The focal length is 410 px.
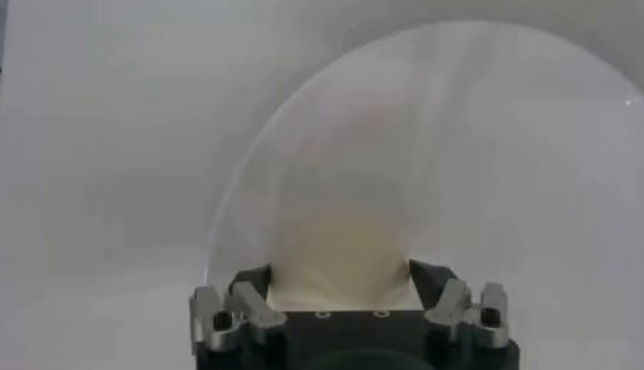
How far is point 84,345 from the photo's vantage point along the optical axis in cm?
23.3

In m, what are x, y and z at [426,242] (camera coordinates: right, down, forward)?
(0.064, 0.035, 0.250)

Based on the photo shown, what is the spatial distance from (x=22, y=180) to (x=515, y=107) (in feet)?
0.939

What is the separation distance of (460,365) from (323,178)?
0.125 meters

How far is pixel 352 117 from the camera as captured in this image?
22.8 cm

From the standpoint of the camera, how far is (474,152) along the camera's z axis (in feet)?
0.817

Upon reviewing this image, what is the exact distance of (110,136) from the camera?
0.228m

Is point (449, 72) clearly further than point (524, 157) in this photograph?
No

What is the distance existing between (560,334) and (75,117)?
32.8 cm

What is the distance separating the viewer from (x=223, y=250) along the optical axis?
0.728ft

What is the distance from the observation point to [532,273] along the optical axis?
0.858 ft

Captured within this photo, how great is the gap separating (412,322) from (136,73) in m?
0.195

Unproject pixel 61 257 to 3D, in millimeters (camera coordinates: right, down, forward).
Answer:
(-147, 41, 228)

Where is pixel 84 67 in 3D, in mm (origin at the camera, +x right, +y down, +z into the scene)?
(-132, -65, 224)

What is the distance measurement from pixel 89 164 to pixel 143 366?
121mm

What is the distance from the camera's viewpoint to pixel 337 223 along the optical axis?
0.810 ft

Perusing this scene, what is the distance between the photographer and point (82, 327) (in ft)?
0.761

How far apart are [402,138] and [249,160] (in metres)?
0.091

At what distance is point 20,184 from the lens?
0.223m

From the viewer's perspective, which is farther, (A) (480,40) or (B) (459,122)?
(B) (459,122)

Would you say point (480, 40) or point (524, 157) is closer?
point (480, 40)
